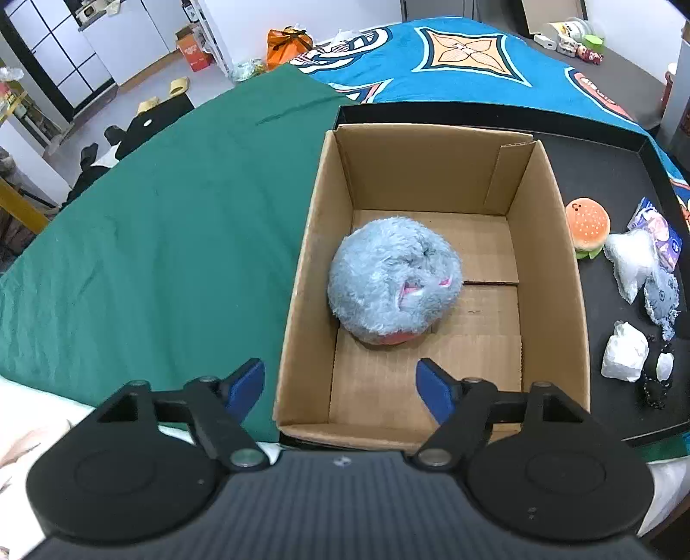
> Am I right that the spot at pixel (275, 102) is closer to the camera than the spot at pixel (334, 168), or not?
no
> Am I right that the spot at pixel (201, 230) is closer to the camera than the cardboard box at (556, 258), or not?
no
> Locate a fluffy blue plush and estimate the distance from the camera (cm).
(395, 280), 17.5 cm
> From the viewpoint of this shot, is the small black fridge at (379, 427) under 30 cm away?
I'd need a view that shows the small black fridge, and this one doesn't.
